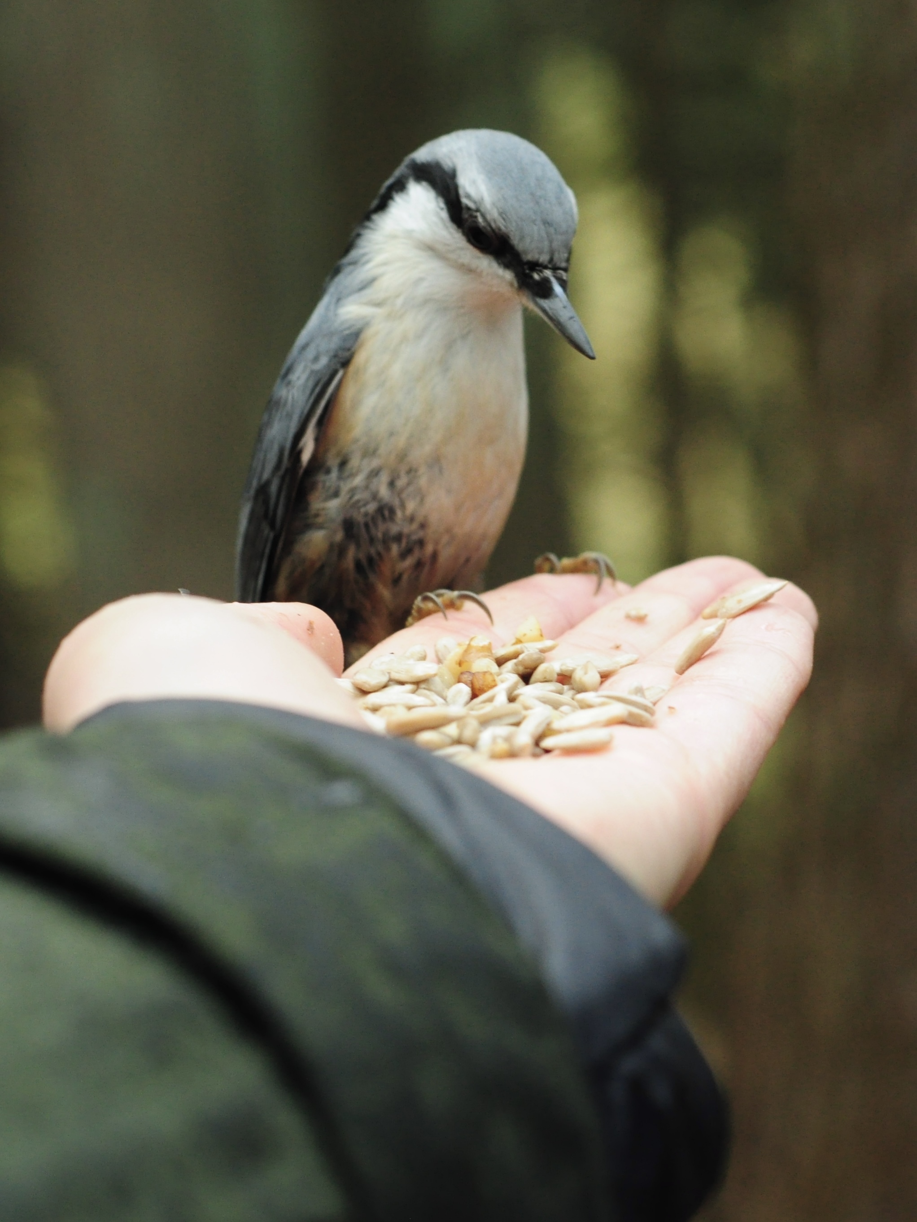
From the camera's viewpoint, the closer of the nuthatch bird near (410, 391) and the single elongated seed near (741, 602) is the single elongated seed.
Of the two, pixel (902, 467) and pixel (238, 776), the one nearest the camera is pixel (238, 776).
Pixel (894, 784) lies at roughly 0.35m from the camera.
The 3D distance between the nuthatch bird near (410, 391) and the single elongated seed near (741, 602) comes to 0.07m.
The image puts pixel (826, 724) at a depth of 0.35m.
